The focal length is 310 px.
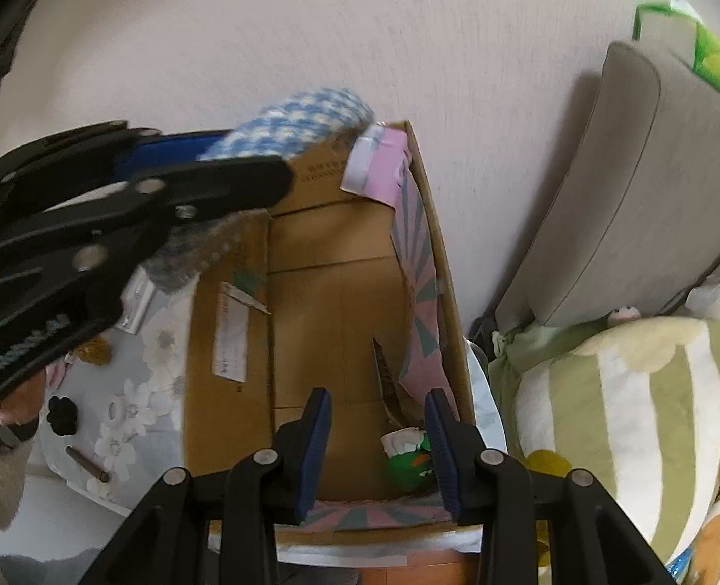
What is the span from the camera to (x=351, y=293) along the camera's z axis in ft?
0.89

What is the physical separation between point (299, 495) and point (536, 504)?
0.06 m

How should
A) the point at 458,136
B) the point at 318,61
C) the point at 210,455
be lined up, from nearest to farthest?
1. the point at 210,455
2. the point at 318,61
3. the point at 458,136

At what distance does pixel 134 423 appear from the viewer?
259 millimetres

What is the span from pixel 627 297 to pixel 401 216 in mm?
374

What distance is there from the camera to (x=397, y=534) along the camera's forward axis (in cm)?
11.1

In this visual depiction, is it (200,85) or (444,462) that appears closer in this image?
(444,462)

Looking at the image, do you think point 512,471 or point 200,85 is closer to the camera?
point 512,471

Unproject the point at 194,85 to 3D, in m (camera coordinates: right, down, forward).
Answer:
(-0.169, -0.212, 0.233)

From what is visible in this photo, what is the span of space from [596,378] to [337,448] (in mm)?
322

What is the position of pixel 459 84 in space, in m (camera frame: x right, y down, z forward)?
(0.096, -0.211, 0.253)

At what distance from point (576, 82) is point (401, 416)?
1.247ft

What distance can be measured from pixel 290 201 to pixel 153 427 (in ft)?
0.92

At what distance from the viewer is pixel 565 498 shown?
56mm

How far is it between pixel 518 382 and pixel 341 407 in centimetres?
36.1

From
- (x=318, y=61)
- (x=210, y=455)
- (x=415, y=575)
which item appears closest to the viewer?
(x=210, y=455)

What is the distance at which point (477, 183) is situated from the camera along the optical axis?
14.62 inches

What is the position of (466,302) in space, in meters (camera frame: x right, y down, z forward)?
(0.226, 0.020, 0.638)

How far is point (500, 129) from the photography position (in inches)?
11.58

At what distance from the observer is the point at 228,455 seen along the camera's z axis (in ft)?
0.55

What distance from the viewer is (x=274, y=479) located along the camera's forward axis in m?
0.07

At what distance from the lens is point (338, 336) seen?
0.835ft
